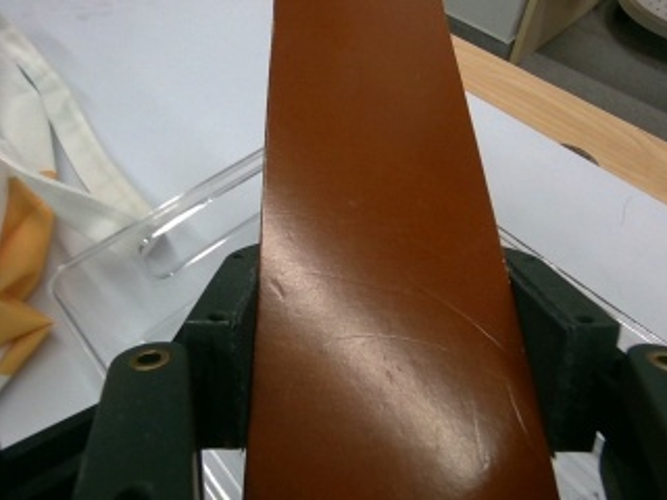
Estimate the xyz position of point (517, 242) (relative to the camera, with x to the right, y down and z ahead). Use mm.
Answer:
(114, -5, 278)

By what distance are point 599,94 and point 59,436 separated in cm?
157.2

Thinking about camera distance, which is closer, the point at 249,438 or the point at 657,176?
the point at 249,438

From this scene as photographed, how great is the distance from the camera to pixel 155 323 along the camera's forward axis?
9.69 inches

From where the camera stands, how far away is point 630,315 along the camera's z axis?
250 mm

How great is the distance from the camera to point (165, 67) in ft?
1.271

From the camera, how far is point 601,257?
0.273 metres

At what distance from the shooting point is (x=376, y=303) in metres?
0.082

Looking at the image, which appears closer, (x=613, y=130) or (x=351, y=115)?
(x=351, y=115)

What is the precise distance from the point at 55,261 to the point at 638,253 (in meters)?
0.351

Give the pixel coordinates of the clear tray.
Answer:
(157,238)

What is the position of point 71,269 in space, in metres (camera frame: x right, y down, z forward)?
(-0.153, 0.012, 0.266)

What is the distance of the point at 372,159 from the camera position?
0.097m

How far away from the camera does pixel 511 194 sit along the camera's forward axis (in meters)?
0.302

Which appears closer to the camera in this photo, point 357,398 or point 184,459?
point 184,459

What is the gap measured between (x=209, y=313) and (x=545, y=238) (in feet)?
0.847

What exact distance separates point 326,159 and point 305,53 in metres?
0.039

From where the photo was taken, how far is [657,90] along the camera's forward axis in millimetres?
1325
